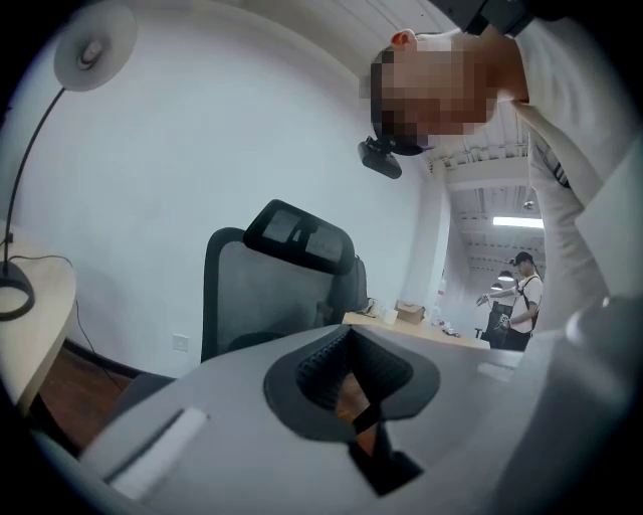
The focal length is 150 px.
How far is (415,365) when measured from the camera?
52mm
